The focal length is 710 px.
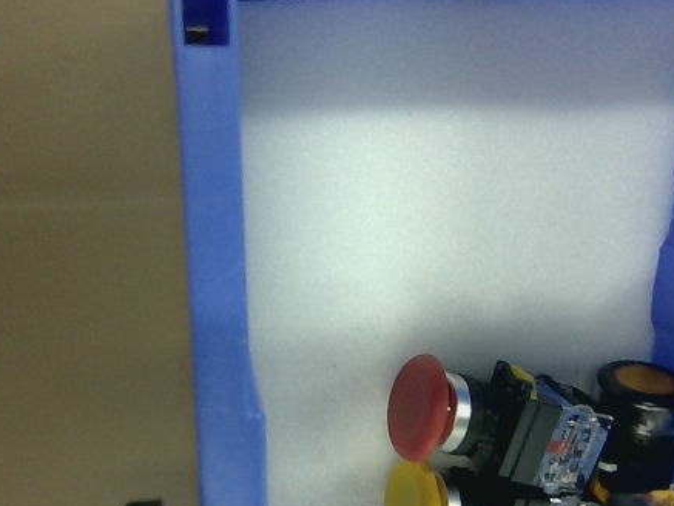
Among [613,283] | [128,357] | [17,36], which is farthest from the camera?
[613,283]

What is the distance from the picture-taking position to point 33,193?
9.03 inches

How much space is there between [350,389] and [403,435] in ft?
0.088

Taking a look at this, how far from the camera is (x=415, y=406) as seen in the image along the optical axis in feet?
0.858

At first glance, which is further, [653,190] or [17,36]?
[653,190]

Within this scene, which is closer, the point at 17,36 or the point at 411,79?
the point at 17,36

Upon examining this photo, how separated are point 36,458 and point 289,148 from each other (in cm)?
14.2

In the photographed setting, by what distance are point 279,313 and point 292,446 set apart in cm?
5.5

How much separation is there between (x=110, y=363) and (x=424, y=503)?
12.4 cm

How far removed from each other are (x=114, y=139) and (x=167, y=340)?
0.235 ft

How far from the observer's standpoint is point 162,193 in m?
0.239

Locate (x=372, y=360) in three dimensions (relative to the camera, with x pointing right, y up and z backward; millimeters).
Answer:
(14, -41, -276)

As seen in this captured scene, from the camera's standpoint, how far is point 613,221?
0.282 meters

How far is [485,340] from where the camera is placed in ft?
0.928

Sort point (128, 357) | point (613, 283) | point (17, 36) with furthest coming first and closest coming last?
point (613, 283), point (128, 357), point (17, 36)

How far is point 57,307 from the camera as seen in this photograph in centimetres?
24.0

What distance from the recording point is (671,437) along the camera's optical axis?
272mm

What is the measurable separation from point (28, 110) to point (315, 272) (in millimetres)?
111

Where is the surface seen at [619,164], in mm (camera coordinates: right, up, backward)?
(109, 34, -276)

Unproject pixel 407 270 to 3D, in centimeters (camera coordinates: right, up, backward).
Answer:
(2.7, -0.7, -27.4)

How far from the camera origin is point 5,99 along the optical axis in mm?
221

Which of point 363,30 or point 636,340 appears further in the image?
point 636,340

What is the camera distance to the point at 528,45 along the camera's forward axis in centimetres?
25.6
